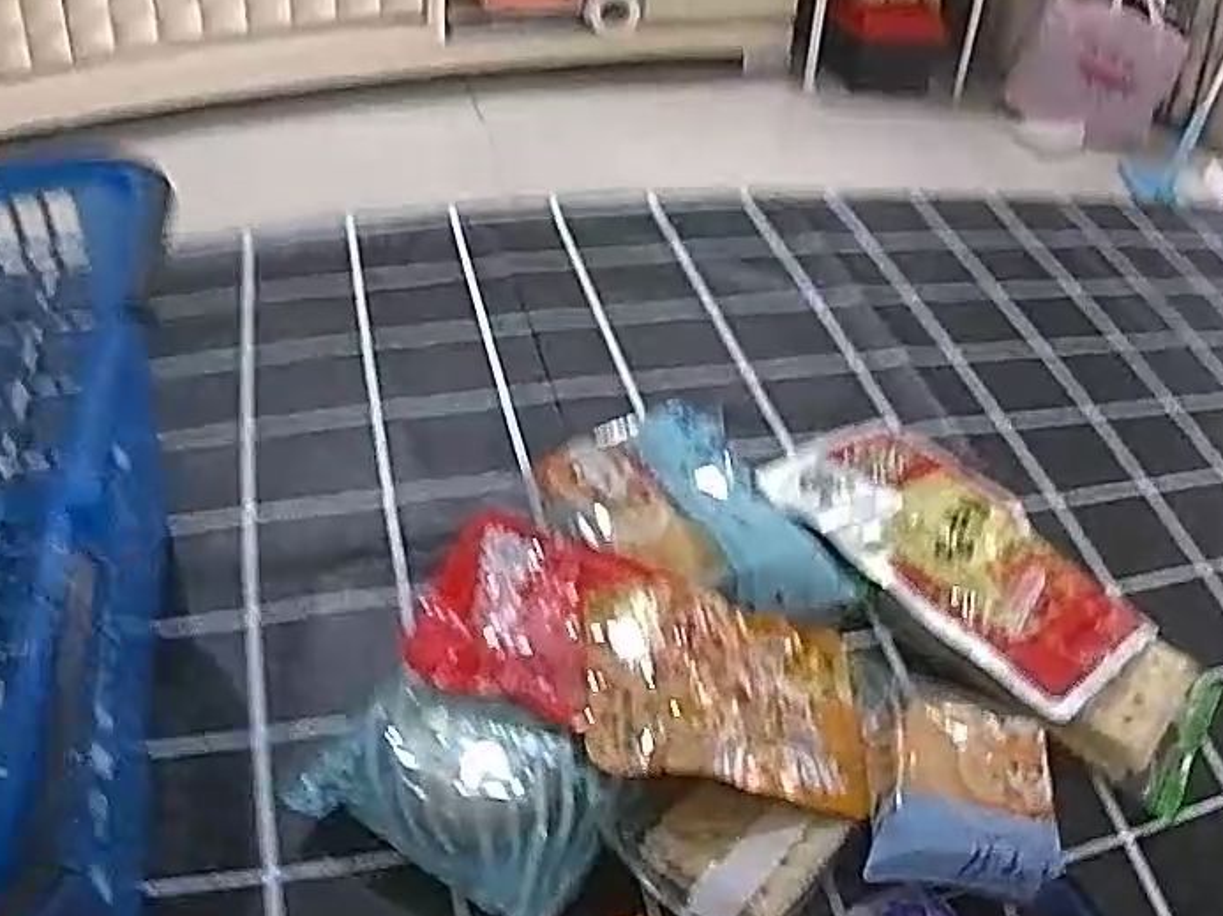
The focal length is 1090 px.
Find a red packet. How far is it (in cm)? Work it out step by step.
Location: (500, 622)
Endpoints: (431, 585), (583, 643)
Span in the image = sqrt((583 - 431)^2 + (643 - 585)^2) = 163 px
Physical span: about 4.4 cm
Distance from the camera = focal length * physical span / span in the image = 1090 * 4.4 / 163 = 29.4 cm
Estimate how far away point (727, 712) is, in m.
0.273
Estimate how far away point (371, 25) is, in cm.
143.1
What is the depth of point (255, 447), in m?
0.383
